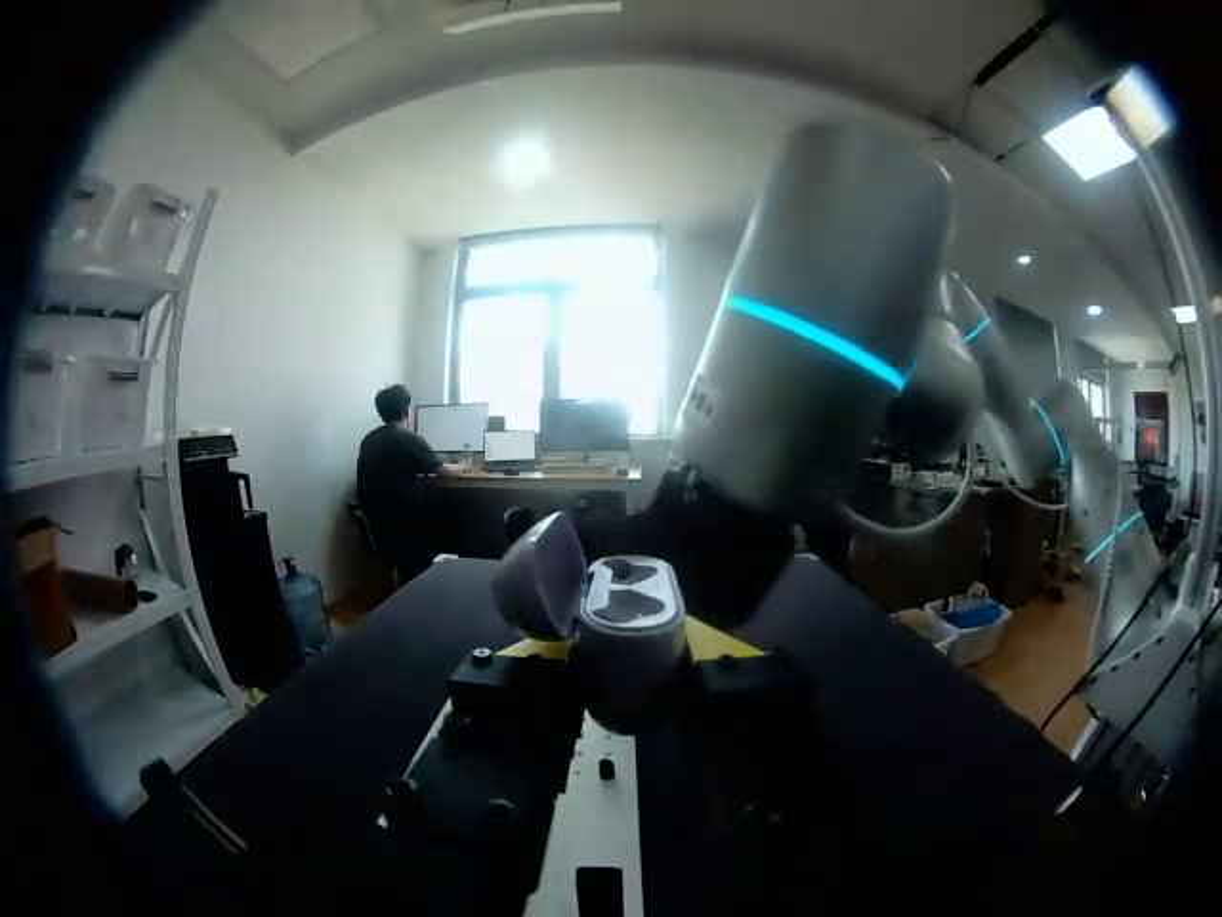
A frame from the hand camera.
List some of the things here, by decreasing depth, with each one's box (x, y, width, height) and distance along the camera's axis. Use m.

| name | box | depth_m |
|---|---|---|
| computer monitor | [414, 403, 75, 50] | 2.659 |
| computer monitor | [538, 399, 92, 56] | 2.565 |
| computer monitor | [483, 430, 55, 40] | 2.515 |
| blue water jug | [279, 558, 51, 101] | 1.209 |
| white plastic basket | [892, 608, 67, 47] | 1.113 |

